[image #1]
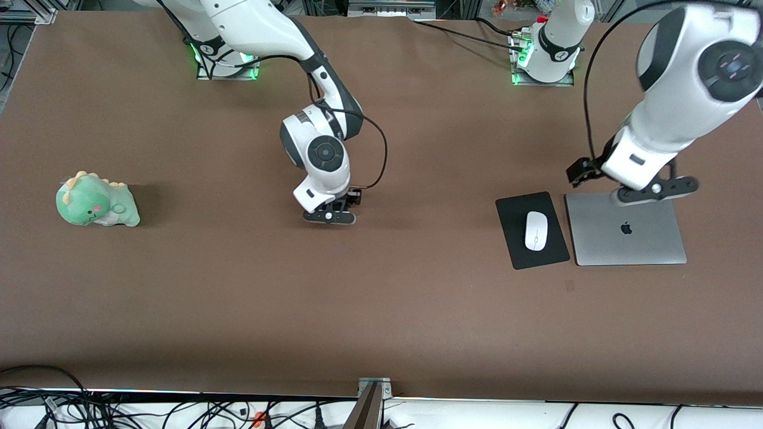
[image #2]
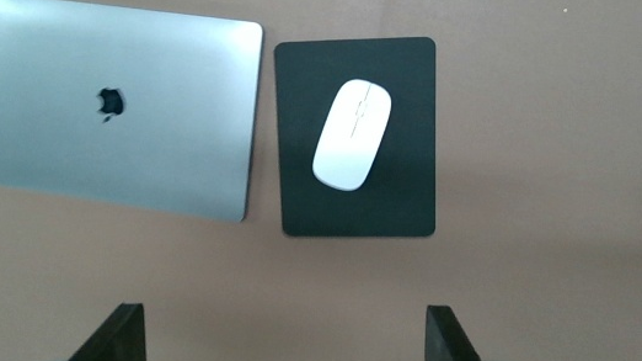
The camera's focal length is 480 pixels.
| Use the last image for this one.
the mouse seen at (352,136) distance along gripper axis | 32.9 centimeters. |
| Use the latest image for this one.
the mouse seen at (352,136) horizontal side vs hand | Right. |
